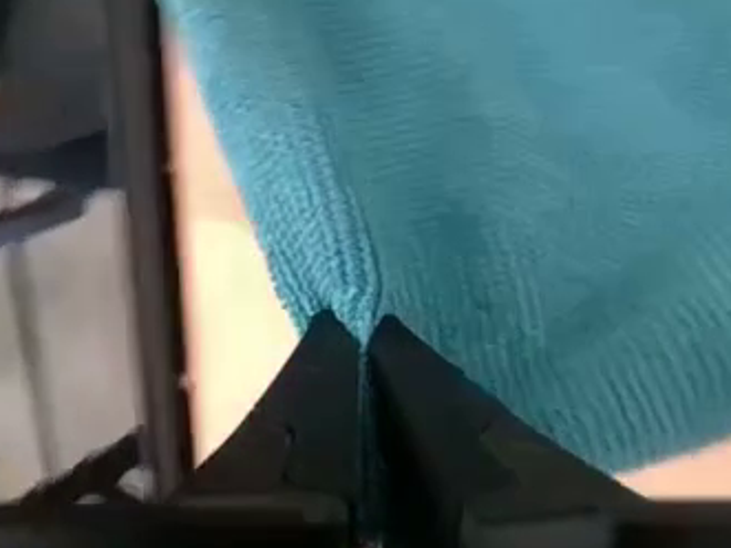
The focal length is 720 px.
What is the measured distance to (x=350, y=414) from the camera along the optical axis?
7.5cm

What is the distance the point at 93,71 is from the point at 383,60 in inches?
5.45

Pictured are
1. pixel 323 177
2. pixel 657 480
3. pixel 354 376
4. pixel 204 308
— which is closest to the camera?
pixel 354 376

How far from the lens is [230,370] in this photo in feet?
0.81

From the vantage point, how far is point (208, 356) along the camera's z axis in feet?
0.82

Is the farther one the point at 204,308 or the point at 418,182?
the point at 204,308

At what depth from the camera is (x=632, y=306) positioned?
125mm

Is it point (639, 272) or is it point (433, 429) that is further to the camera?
point (639, 272)

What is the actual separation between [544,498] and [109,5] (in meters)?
0.21

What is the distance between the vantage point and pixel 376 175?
0.406 ft

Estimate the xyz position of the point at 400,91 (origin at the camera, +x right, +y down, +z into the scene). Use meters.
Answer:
(0.006, -0.034, 0.134)

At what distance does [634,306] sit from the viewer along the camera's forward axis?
0.12 meters

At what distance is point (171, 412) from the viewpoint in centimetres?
26.9

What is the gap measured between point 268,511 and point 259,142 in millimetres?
92

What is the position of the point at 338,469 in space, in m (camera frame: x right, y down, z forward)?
(-0.003, 0.017, 0.064)

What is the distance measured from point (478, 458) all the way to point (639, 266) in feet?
0.24

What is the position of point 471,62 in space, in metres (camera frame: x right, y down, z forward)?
(0.020, -0.041, 0.138)

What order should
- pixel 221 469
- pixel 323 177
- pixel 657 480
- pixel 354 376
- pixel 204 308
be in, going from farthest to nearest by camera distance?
pixel 204 308 > pixel 657 480 > pixel 323 177 > pixel 354 376 > pixel 221 469

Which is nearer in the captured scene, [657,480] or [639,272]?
[639,272]

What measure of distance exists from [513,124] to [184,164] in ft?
0.41

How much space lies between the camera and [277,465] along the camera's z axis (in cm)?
6.4

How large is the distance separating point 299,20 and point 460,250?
0.05 meters

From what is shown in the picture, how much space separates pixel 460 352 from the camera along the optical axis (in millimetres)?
118
